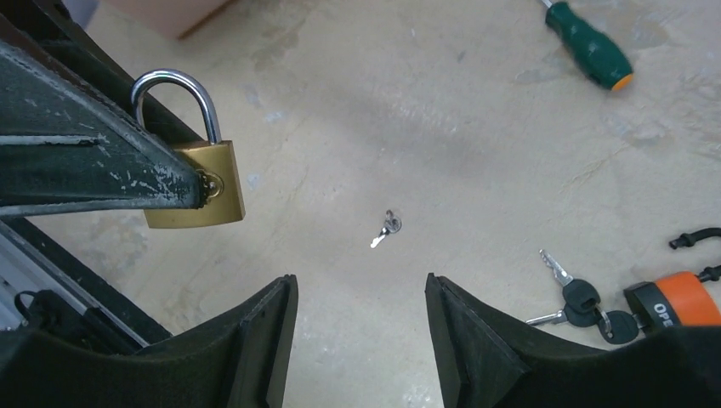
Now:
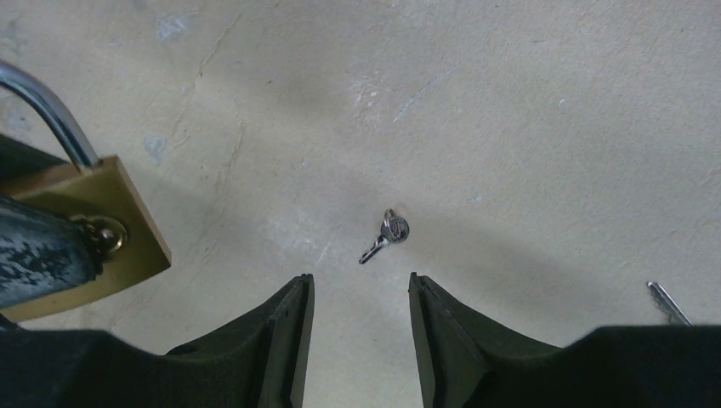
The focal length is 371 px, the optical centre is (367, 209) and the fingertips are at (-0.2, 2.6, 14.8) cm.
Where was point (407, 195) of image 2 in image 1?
[399, 203]
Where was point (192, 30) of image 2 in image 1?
[285, 118]
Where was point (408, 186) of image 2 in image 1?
[400, 198]
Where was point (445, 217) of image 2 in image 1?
[421, 214]
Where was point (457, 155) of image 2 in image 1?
[427, 180]
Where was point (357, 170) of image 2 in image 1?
[371, 190]
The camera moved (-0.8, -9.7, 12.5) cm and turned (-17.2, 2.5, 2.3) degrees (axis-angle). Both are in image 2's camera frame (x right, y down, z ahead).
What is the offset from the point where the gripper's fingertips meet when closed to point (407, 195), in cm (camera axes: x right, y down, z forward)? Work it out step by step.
Same point in image 1: (399, 203)
Lens distortion: small
Corrected for the turn = (399, 203) rotated by (17.2, -2.5, -2.3) degrees = (381, 87)
Disparity in y = 87 − 195 = -108 px
Pixels from centre = 87 − 209 = -122 px
Depth = (focal length × move down − pixels from centre × move ahead) ÷ disparity = (371 × (-9.7) − (-122) × 12.5) ÷ (-108) = (-3598.7 − (-1525)) ÷ (-108) = -2073.7 ÷ (-108) = 19.2 cm
Right of the camera = (x − centre x) × depth ÷ focal length = (407 − 367) × 19.2 ÷ 371 = 2.1 cm
Down from the camera = (y − centre y) × depth ÷ focal length = (195 − 209) × 19.2 ÷ 371 = -0.7 cm
Offset = (right, down, depth) − fingertips = (2.1, -0.7, 19.2) − (-0.2, 2.6, 14.8) = (2.3, -3.3, 4.4) cm
If I closed now, would that point be between the fingertips? no
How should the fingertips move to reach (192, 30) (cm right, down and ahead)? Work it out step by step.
Same point in image 1: (285, 118)
Lens distortion: small
Corrected for the turn = (285, 118) rotated by (17.2, -2.5, -2.3) degrees = (249, -11)
Disparity in x = 249 − 192 = 57 px
Pixels from centre = 249 − 367 = -118 px
Depth = (focal length × move right − pixels from centre × move ahead) ÷ disparity = (371 × (-0.8) − (-118) × 12.5) ÷ 57 = (-296.8 − (-1475)) ÷ 57 = 1178.2 ÷ 57 = 20.7 cm
Right of the camera ≈ -9.9 cm
Down from the camera ≈ -10.1 cm
Offset = (right, down, depth) − fingertips = (-9.9, -10.1, 20.7) − (-0.2, 2.6, 14.8) = (-9.7, -12.7, 5.9) cm
If I closed now, would that point be between the fingertips? no
